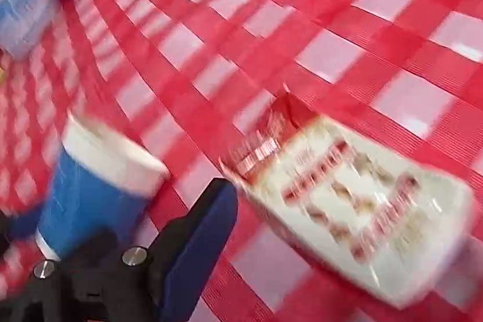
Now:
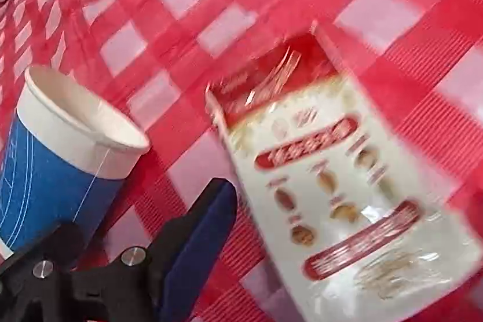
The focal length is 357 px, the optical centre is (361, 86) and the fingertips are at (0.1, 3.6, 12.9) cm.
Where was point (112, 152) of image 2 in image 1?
[137, 173]
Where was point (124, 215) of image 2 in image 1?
[146, 224]
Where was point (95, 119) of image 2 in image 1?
[122, 149]
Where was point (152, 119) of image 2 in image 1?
[164, 149]
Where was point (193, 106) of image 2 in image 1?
[194, 137]
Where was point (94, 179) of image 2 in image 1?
[126, 196]
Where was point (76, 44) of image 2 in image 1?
[94, 95]
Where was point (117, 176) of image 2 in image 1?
[142, 193]
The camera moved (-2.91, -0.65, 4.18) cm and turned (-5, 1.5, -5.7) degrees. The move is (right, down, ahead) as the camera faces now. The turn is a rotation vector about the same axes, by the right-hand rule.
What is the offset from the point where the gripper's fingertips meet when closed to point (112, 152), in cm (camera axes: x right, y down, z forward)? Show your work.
Same point in image 1: (137, 173)
Lens distortion: noticeable, but triangulation still works here
Corrected for the turn = (137, 173) rotated by (5, -1.5, 5.7) degrees = (121, 119)
Shift in y = 119 − 152 = -33 px
Pixels from centre = 119 − 86 = 33 px
Depth = (focal length × move down − pixels from centre × move ahead) ÷ shift = (357 × (-0.65) − 33 × 4.18) ÷ (-33) = (-232.05 − 137.94) ÷ (-33) = -369.99 ÷ (-33) = 11.2 cm
Right of the camera ≈ -9.6 cm
Down from the camera ≈ 2.6 cm
From the fingertips = (right, down, depth) − fingertips = (-9.6, 2.6, 11.2) − (0.1, 3.6, 12.9) = (-9.7, -1.0, -1.7) cm
Would the fingertips close on that exact spot? no
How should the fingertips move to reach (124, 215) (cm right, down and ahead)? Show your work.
Same point in image 1: (146, 224)
Lens distortion: noticeable, but triangulation still works here
Corrected for the turn = (146, 224) rotated by (5, -1.5, 5.7) degrees = (128, 169)
Shift in y = 169 − 215 = -46 px
Pixels from centre = 169 − 86 = 83 px
Depth = (focal length × move down − pixels from centre × move ahead) ÷ shift = (357 × (-0.65) − 83 × 4.18) ÷ (-46) = (-232.05 − 346.94) ÷ (-46) = -578.99 ÷ (-46) = 12.6 cm
Right of the camera ≈ -10.6 cm
Down from the camera ≈ 5.8 cm
From the fingertips = (right, down, depth) − fingertips = (-10.6, 5.8, 12.6) − (0.1, 3.6, 12.9) = (-10.7, 2.2, -0.3) cm
Would the fingertips close on that exact spot? no
